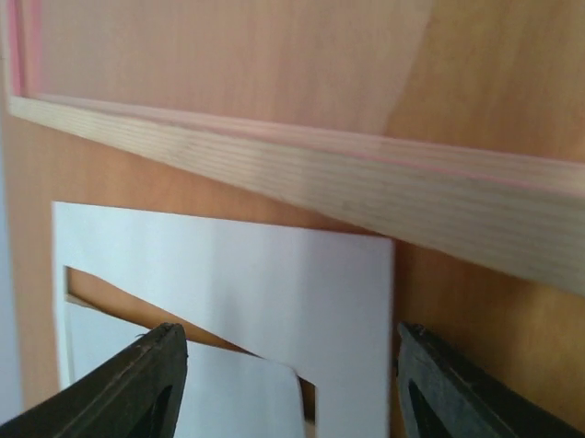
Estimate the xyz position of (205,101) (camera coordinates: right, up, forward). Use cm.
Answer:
(-3.5, 4.7, 14.4)

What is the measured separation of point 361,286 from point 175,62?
0.125 metres

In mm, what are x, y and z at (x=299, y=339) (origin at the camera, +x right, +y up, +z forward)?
(3, -40, 122)

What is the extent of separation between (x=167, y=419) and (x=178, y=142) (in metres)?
0.086

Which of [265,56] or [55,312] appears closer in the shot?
[265,56]

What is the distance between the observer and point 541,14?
70 mm

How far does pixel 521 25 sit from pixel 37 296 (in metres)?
0.449

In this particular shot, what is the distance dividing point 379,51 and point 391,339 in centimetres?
7.7

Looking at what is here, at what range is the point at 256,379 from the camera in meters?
0.137

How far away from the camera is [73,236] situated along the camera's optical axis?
10.57 inches

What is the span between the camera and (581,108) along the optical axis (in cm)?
6.8

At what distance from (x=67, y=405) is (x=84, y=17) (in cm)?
23.9

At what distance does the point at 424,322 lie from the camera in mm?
93

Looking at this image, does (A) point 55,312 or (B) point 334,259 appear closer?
(B) point 334,259

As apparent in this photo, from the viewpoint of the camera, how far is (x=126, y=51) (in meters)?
0.185

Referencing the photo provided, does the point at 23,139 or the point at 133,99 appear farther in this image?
the point at 23,139

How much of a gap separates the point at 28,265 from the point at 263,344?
36.9 cm

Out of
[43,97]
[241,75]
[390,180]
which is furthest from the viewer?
[43,97]

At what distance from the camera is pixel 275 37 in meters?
0.116

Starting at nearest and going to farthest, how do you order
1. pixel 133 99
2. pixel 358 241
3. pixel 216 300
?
pixel 358 241 → pixel 216 300 → pixel 133 99

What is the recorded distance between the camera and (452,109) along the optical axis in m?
0.083

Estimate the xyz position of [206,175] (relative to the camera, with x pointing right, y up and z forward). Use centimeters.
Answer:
(-2.8, 1.4, 11.7)

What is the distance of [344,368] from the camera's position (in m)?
0.110
